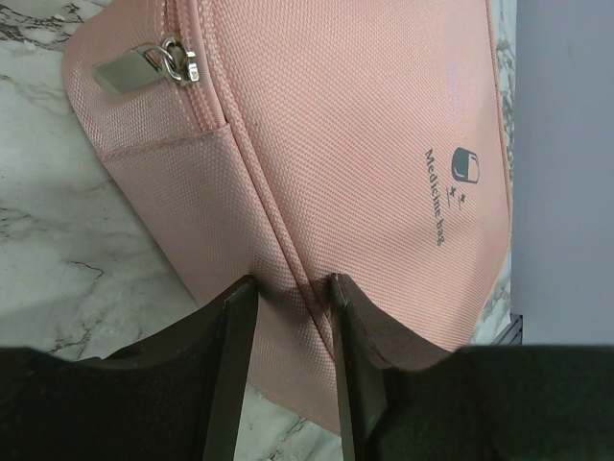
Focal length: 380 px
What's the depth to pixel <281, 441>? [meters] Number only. 0.260
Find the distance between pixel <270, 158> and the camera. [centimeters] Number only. 11.8
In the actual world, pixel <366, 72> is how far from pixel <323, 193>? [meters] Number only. 0.054
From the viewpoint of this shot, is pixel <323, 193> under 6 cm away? No.
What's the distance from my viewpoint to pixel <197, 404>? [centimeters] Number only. 7.0
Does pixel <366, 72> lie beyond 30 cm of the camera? No.
